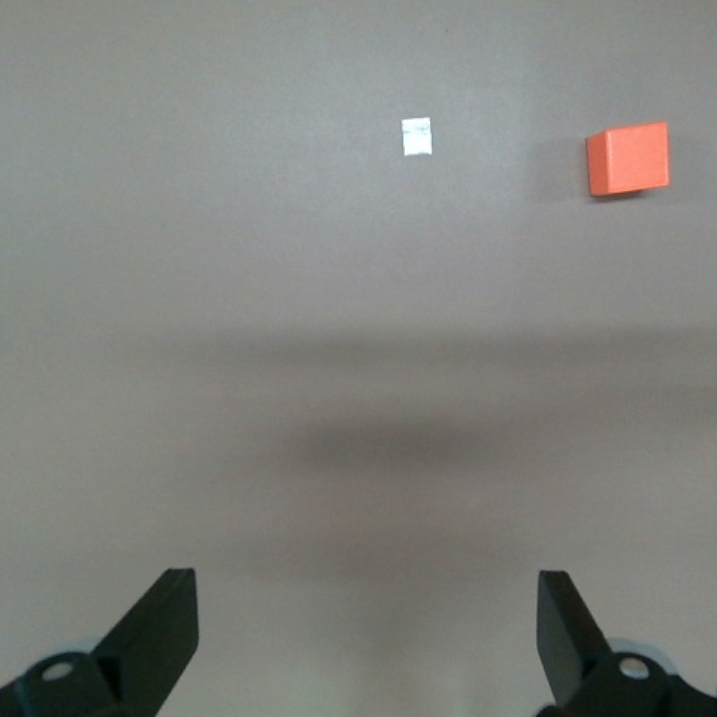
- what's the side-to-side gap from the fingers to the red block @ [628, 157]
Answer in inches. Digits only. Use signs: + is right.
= 7.5
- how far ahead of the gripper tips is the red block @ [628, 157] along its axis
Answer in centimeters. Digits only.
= 31.8
